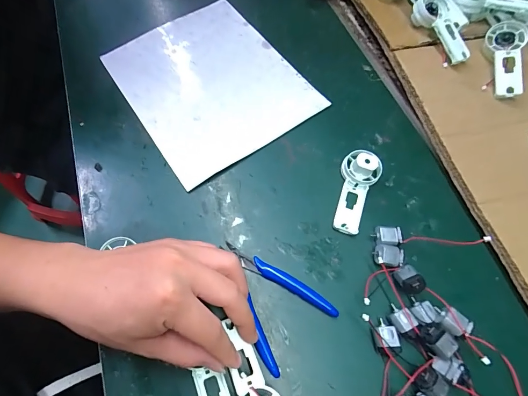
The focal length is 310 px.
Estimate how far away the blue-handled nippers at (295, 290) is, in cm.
29.8
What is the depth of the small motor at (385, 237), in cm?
31.3
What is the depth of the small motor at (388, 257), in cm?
30.5
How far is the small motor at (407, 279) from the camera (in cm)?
28.8
